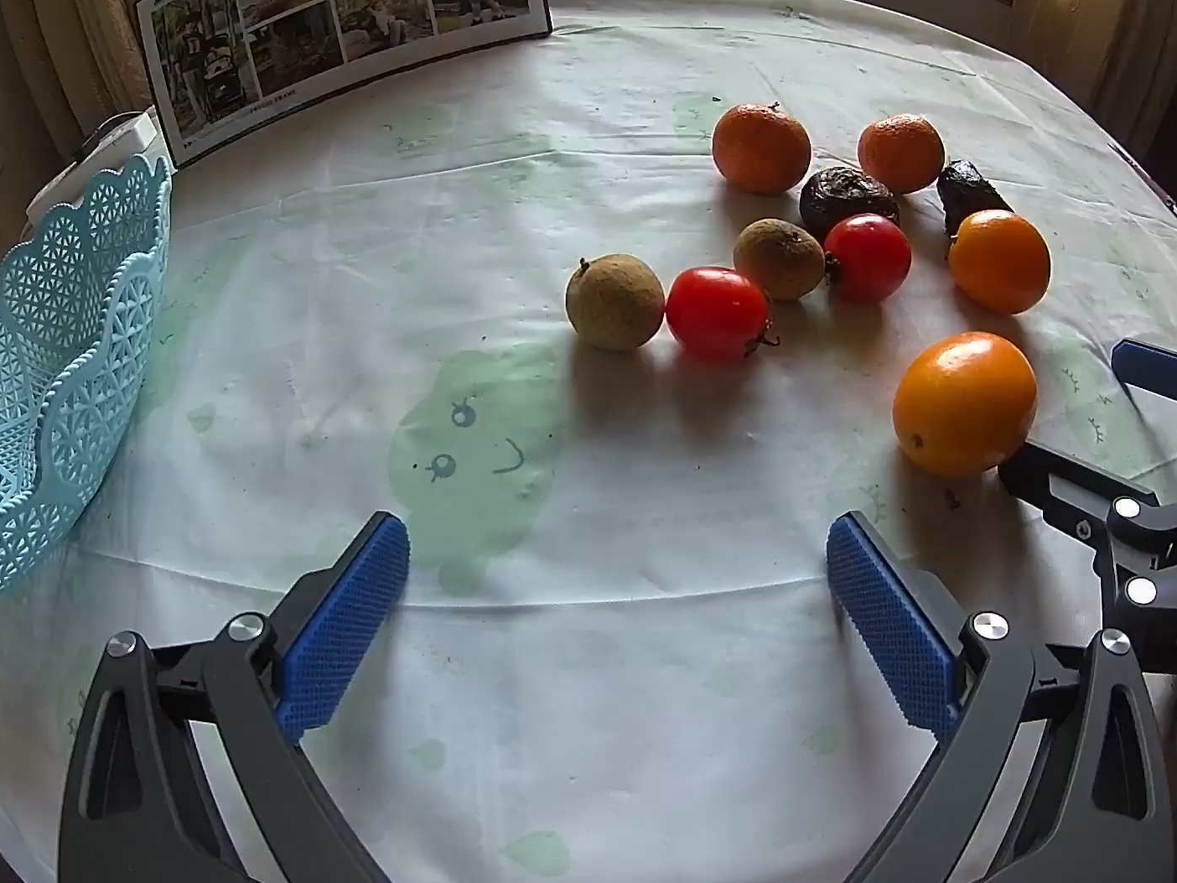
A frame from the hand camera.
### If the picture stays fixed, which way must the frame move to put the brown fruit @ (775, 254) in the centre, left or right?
Right

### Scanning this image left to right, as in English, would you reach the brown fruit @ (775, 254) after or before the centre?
After

